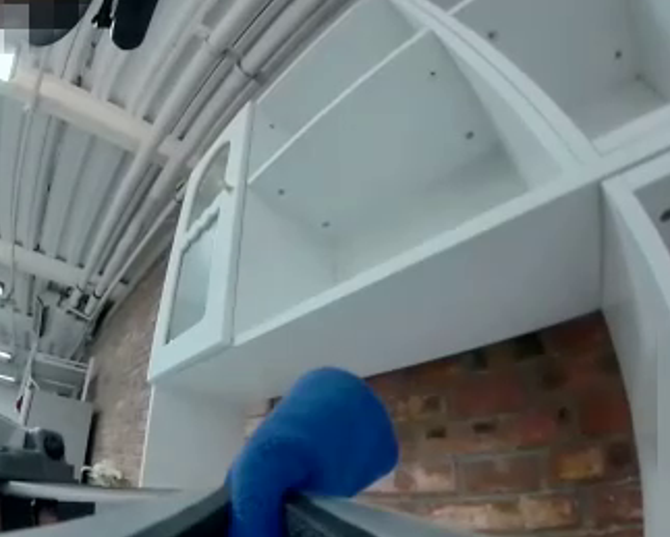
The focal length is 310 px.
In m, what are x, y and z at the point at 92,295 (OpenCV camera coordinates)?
(-2.380, 0.193, 2.511)

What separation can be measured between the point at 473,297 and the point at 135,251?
7.799 ft

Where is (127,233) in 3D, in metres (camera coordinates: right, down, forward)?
(-1.442, -0.301, 1.925)

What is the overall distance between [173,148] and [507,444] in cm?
186.4

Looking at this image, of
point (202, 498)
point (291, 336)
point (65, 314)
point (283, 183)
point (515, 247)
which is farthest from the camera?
point (65, 314)

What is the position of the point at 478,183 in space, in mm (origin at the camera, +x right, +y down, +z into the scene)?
(249, -149, 547)

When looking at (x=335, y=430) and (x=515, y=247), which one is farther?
(x=515, y=247)

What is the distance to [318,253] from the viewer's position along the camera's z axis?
668 mm

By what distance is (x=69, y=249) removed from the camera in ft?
8.171

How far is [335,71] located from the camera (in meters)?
0.721

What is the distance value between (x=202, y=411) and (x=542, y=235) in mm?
663

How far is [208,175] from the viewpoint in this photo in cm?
78.4

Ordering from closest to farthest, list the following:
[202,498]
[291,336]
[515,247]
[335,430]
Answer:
1. [202,498]
2. [335,430]
3. [515,247]
4. [291,336]

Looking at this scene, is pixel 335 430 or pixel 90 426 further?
pixel 90 426

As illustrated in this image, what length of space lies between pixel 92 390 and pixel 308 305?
126.09 inches

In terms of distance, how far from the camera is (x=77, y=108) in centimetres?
133.7

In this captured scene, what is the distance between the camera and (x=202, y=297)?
1.688 ft

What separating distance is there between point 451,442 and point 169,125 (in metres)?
1.686

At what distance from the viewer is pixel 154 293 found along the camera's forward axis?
1.888 meters

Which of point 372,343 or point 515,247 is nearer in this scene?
point 515,247

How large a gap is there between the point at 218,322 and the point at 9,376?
584.5 centimetres

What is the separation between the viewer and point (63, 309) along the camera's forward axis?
2752mm

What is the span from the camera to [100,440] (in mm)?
1635
